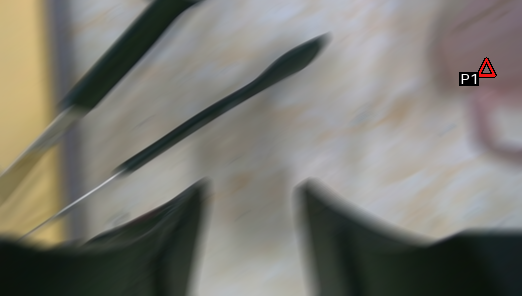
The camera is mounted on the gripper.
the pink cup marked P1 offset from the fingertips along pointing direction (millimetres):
32
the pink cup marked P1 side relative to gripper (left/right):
right
